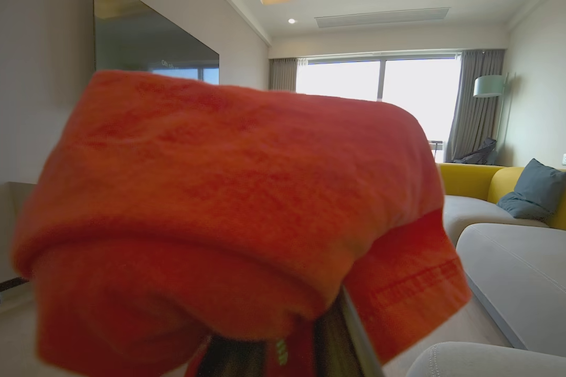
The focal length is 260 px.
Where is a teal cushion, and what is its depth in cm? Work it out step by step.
Pixel: (533, 201)
Opposite edges: (518, 218), (555, 168)
Apparent size = sqrt((555 - 518)^2 + (218 - 168)^2) = 62 px
Actual size ≈ 31.3 cm
Distance = focal length * actual size / apparent size = 260 * 31.3 / 62 = 131.3 cm
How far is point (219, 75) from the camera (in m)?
2.409
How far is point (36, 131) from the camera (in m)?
1.136
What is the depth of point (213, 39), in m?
2.261
